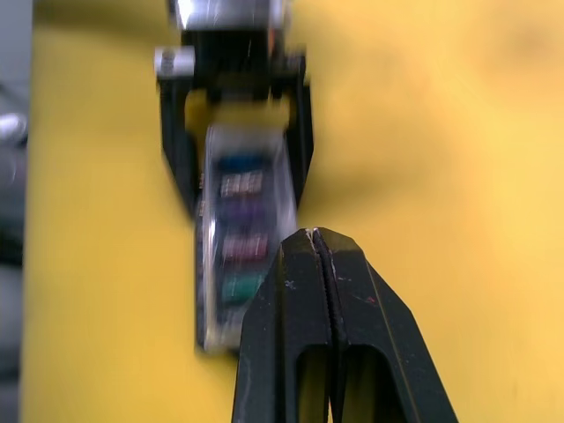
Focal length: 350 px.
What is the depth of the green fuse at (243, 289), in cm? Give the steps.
Real size ≈ 1.2 cm
Opposite edges: (243, 273), (243, 301)
Apparent size = 301 − 273 = 28 px
Depth = focal length × real size / apparent size = 350 × 1.2 / 28 = 15.0 cm
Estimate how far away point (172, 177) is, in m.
0.18
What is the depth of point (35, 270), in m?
0.17
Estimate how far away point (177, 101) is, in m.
0.18
